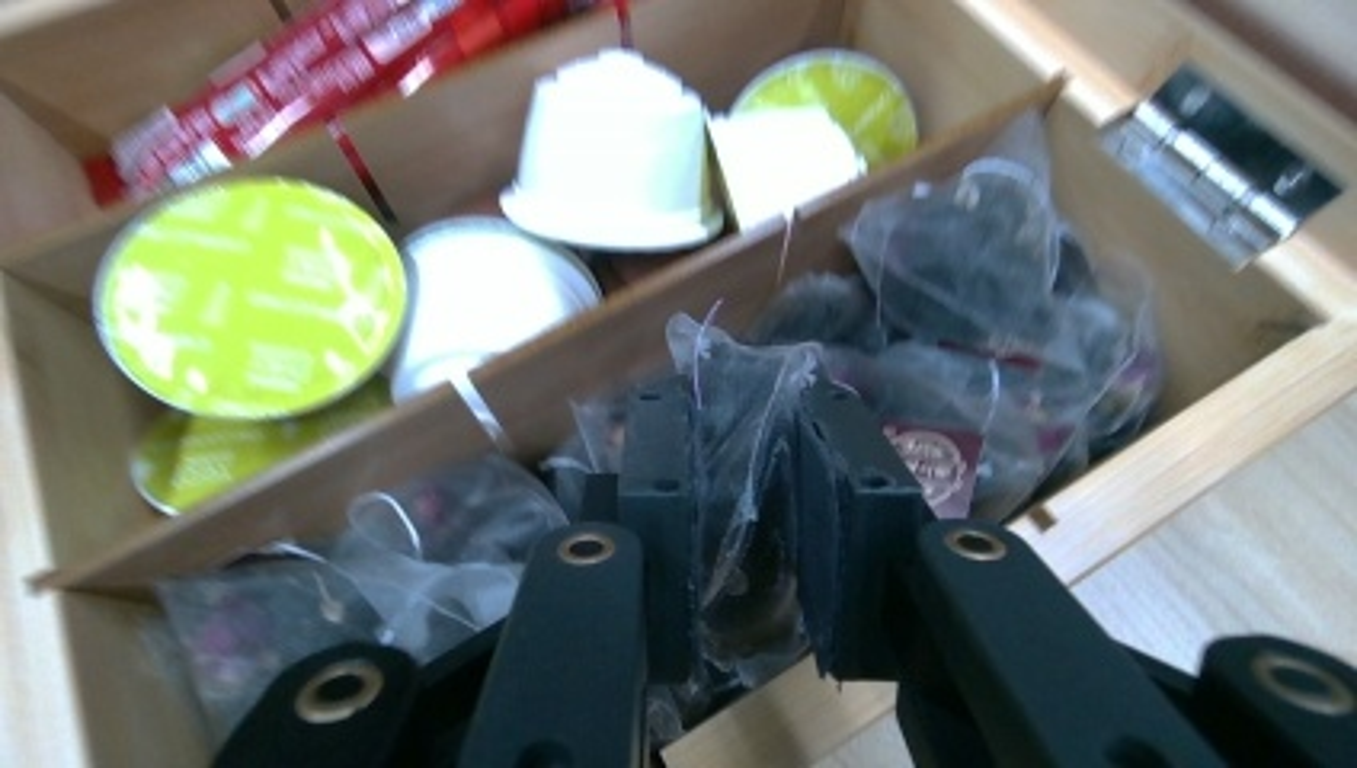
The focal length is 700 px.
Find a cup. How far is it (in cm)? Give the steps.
Position in the image: (609, 193)
Edges: (523, 152), (705, 152)
Apparent size = 705 − 523 = 182 px
Actual size ≈ 4.0 cm
Depth = focal length × actual size / apparent size = 700 × 4.0 / 182 = 15.4 cm
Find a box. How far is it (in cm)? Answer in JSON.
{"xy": [1070, 56], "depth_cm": 15.0}
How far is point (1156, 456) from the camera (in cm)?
11.2
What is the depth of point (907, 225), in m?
0.132
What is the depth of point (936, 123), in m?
0.179
